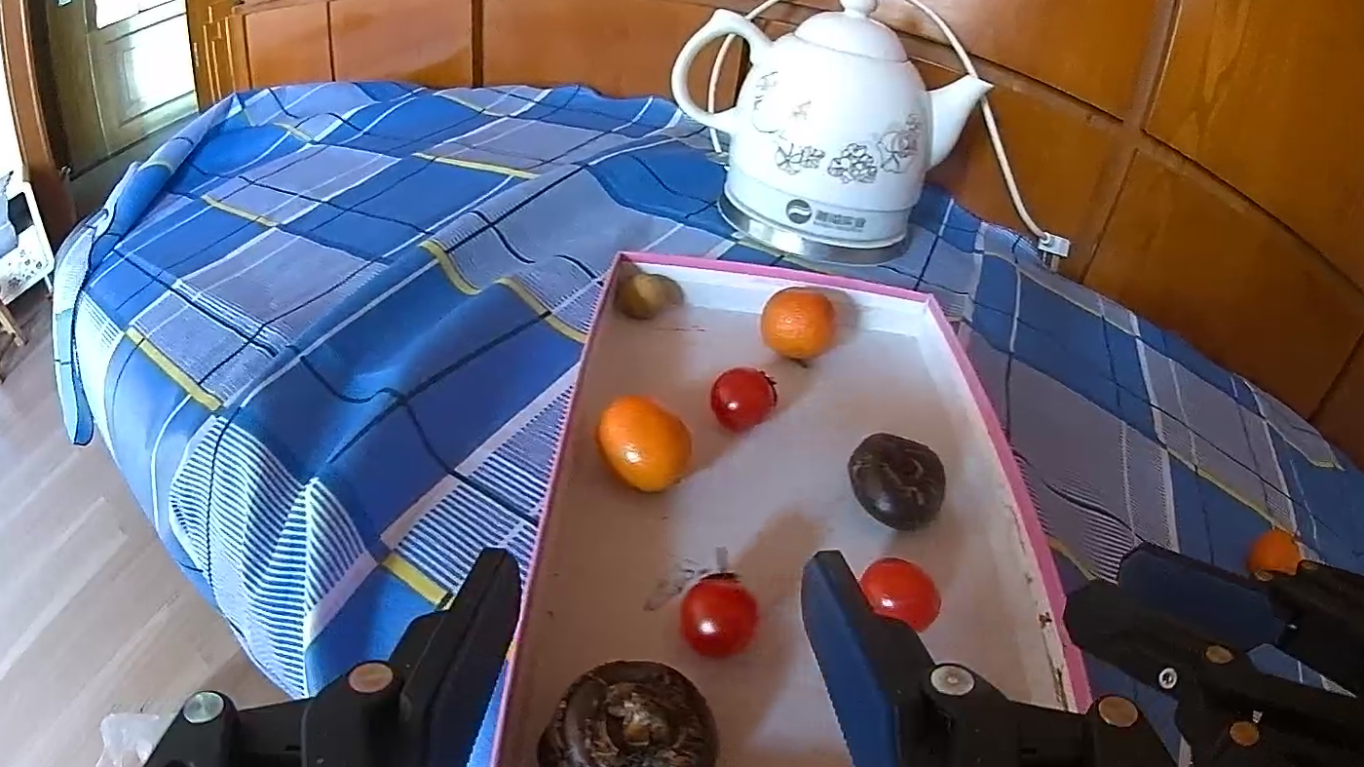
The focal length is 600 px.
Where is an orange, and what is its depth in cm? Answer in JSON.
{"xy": [644, 442], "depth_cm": 22.3}
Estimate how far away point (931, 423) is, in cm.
28.4
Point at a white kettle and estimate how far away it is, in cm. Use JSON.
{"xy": [834, 130], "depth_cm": 35.0}
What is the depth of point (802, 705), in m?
0.176
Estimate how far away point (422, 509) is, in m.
0.223
